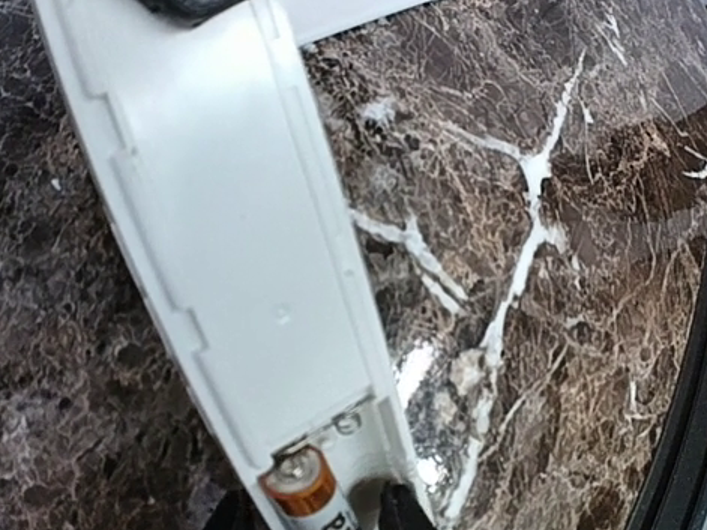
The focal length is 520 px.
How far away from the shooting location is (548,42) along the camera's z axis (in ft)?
0.719

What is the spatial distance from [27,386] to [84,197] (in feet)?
0.158

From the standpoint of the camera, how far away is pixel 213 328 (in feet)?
0.202

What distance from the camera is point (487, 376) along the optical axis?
14.9 cm

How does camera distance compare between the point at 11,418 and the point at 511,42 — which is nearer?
the point at 11,418

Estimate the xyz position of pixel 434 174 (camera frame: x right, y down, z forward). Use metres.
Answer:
(0.026, -0.029, 0.162)

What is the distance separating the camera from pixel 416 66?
0.572 feet

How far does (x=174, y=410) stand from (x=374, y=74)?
0.398 feet

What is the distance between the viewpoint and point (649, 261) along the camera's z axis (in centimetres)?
20.3

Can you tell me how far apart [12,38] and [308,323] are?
0.125m

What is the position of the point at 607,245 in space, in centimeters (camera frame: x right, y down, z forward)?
(10.3, -0.7, 19.2)

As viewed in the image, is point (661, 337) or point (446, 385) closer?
point (446, 385)

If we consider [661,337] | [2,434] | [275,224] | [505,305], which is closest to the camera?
[275,224]

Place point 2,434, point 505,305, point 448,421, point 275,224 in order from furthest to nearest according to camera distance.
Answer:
point 505,305
point 448,421
point 2,434
point 275,224

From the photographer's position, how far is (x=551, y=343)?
16.4cm

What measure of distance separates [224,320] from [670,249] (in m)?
0.226

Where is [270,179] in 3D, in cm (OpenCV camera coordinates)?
(-1.0, -1.0, 6.2)

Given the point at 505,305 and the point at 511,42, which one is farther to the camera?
the point at 511,42

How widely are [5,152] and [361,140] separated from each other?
102mm

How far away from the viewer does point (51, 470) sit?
94mm

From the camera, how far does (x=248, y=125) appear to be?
0.192 ft

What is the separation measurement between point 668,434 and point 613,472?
4.2cm

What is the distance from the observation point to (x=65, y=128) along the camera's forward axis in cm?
11.6
